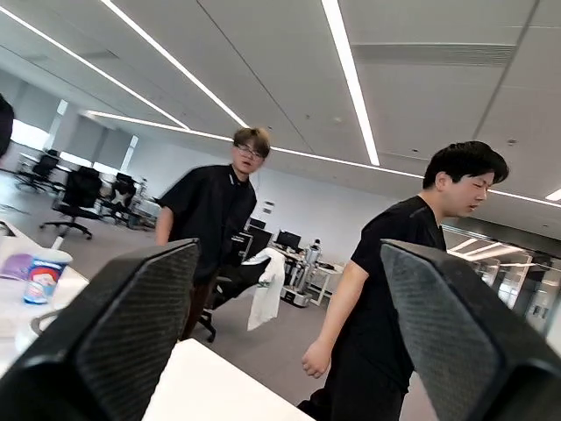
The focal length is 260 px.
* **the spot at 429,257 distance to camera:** 70 millimeters
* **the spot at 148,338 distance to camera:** 67 millimeters
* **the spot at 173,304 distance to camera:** 81 millimeters
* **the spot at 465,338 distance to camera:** 55 millimeters
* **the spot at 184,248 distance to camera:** 87 millimeters
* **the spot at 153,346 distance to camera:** 70 millimeters
